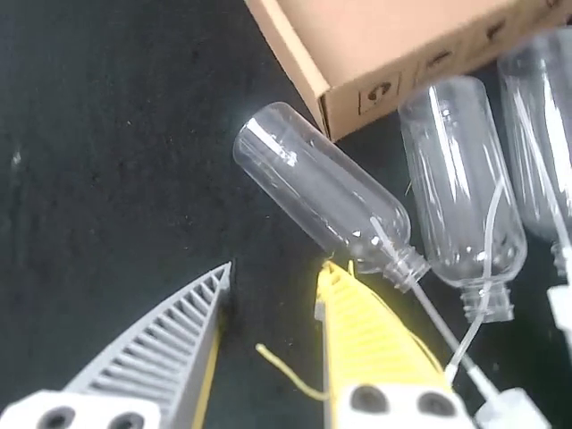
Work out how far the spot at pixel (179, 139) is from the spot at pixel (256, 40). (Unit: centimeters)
9 cm
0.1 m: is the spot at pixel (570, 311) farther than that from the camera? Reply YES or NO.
YES
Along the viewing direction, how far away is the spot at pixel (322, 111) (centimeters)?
21 cm
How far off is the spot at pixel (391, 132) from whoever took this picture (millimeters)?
239 mm
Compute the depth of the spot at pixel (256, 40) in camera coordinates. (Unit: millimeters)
296 mm
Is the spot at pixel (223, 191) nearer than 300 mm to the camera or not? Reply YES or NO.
YES
